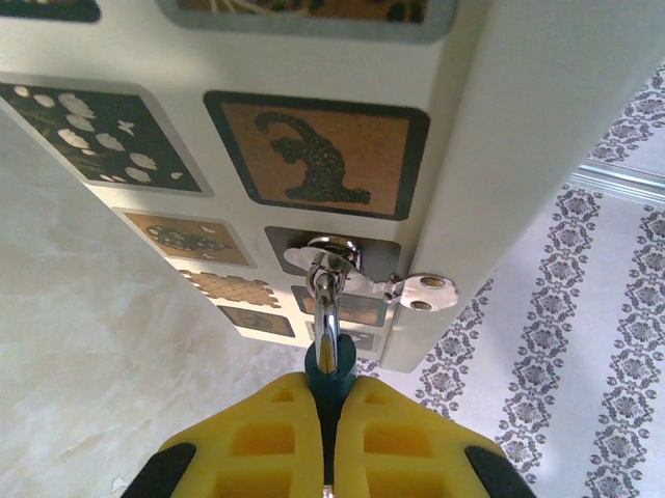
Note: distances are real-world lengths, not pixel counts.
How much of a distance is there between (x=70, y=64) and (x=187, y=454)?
5.6 centimetres

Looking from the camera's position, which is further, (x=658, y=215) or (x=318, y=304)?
(x=658, y=215)

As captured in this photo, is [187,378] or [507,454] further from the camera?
[507,454]

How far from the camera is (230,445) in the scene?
0.06m

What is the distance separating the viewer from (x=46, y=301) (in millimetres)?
120

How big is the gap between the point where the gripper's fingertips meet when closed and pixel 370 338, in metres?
0.04

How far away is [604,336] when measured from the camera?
646mm

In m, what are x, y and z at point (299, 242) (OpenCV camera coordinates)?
(-0.005, -0.002, 0.082)

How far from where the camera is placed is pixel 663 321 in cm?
64.0

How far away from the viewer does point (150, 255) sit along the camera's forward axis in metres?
0.16

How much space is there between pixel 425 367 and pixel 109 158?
0.66 m

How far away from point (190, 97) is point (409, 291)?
5.6 centimetres

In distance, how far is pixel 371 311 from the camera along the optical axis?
0.353 feet

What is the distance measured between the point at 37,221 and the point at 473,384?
0.67 m

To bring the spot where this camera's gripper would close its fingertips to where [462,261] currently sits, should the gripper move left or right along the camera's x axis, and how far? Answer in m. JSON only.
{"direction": "right", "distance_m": 0.023}

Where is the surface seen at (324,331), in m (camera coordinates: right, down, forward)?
(0.000, 0.015, 0.080)

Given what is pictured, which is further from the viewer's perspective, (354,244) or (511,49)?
(354,244)

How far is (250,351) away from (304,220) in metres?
0.27

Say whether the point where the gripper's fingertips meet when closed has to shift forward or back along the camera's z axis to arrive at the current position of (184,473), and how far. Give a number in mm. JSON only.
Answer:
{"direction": "back", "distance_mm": 38}

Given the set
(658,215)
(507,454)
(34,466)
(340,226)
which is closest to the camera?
(340,226)

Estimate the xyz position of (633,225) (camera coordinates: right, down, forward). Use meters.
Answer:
(0.519, -0.045, 0.682)

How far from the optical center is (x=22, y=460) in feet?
0.43

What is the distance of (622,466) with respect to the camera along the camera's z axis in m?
0.60

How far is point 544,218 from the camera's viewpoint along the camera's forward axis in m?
0.70

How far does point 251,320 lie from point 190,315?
0.07m

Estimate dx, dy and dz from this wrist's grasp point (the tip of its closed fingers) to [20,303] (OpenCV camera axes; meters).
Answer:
(-0.085, -0.020, 0.018)

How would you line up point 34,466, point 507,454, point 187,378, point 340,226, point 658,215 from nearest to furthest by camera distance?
point 340,226 < point 34,466 < point 187,378 < point 507,454 < point 658,215
